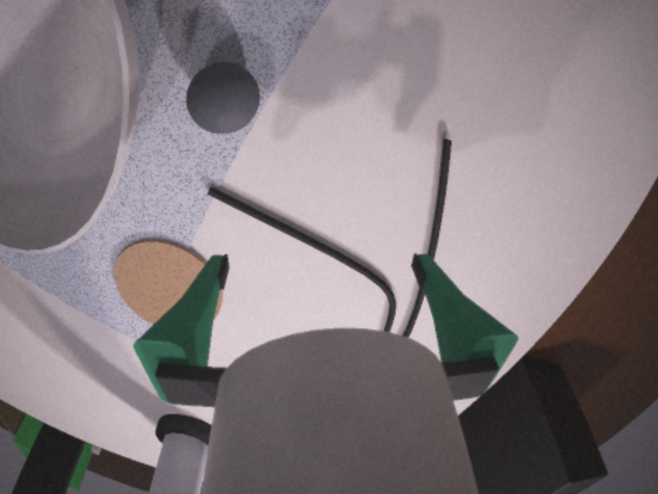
Prompt: is the coaster at (156, 277) further away than 19 cm from cam
Answer yes or no.
Response: yes

Prompt: what depth is the ball at (222, 97) at
Response: about 15.4 cm

Prompt: How far does the bowl at (23, 110) lie from the point of view of this shot?
Response: about 17.2 cm

Prompt: What is the depth value of the surface at (554, 446)?
Response: about 117.4 cm

Prompt: In three-dimensional space, how far apart are the surface at (554, 446) and the coaster at (156, 277)?
Response: about 169.9 cm

Prompt: Tell me the distance from the viewpoint to the surface at (240, 282).
Response: about 26.7 cm

Prompt: Which of the surface at (602, 128) or the surface at (330, 21) is the shorter distance from the camera?
Response: the surface at (330, 21)

Prompt: Work out how far the surface at (517, 320) is from the camera's viewpoint.
Response: about 30.2 cm

